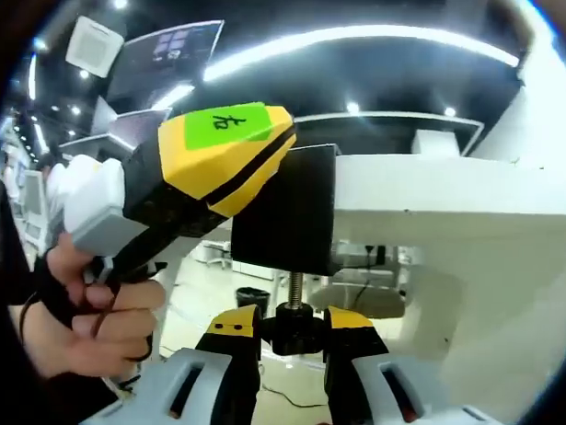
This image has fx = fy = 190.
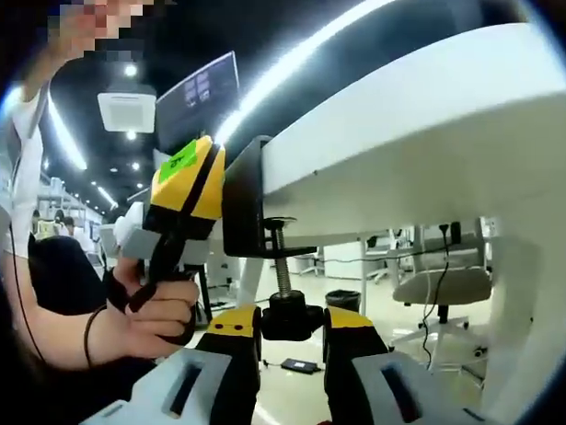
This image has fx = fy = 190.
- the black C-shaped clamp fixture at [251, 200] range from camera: 3.4 inches
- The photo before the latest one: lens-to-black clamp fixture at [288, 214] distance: 3.1 inches
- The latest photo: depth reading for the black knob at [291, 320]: 3.6 inches
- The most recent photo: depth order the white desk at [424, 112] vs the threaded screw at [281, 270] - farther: the threaded screw
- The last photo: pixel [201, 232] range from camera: 5.2 inches
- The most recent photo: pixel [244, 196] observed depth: 3.7 inches
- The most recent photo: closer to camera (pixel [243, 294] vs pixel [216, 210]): pixel [216, 210]
